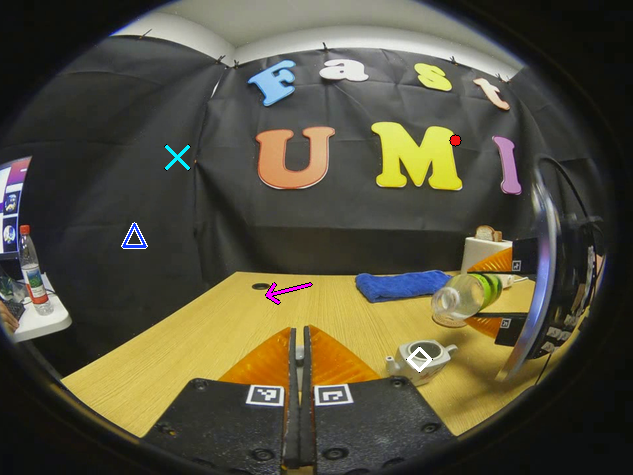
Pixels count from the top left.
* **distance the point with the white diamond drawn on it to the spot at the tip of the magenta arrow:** 438 millimetres
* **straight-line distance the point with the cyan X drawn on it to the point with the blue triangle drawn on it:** 382 millimetres
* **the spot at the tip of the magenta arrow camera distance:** 532 millimetres
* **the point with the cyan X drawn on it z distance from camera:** 633 millimetres
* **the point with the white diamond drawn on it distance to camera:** 170 millimetres
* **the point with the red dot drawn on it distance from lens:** 626 millimetres
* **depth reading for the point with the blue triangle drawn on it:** 495 millimetres
